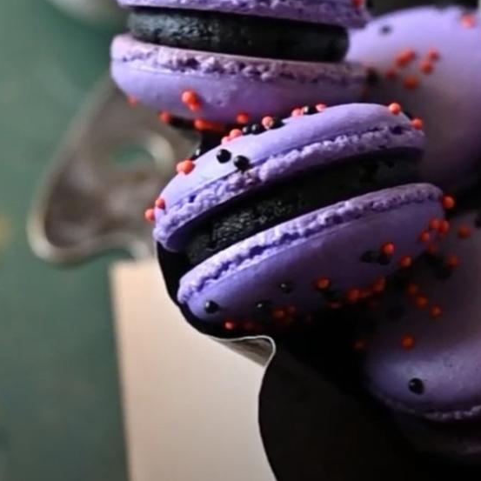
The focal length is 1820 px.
The real-world width of the purple macaron at (x=297, y=215) is close to 1.6 inches.
The span of the black chocolate filling at (x=297, y=200) along its longest direction is 1.6 inches.
From one end to the other, the lilac macaron bottom shell at (x=313, y=257) is roughly 1.8 inches.
Along its longest axis, the macaron shell at (x=277, y=160) measures 1.7 inches.
Along the camera's viewing axis, the purple macaron at (x=297, y=215) is 11.6 inches out.
